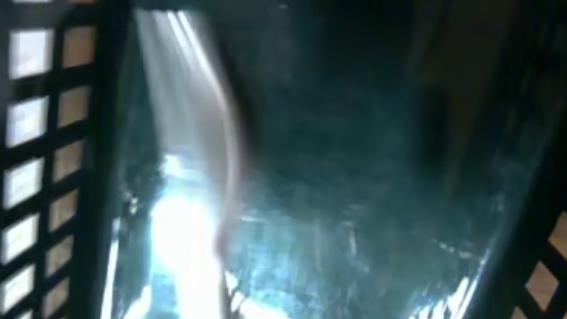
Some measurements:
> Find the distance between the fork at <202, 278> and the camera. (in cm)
14.3 cm
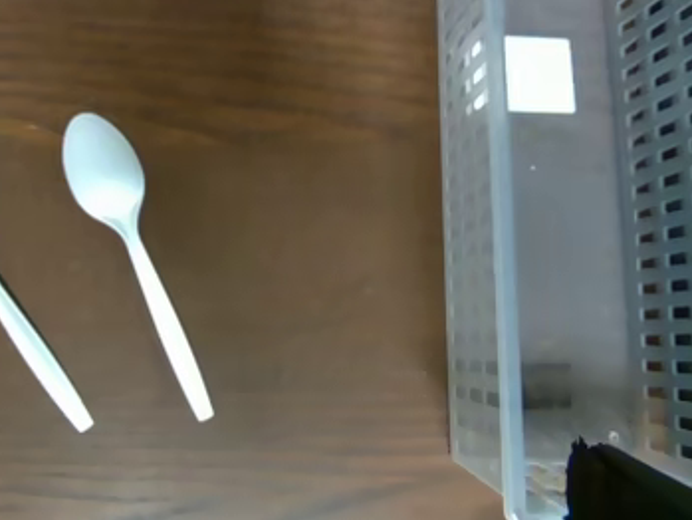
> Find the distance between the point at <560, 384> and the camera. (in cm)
35.9 cm
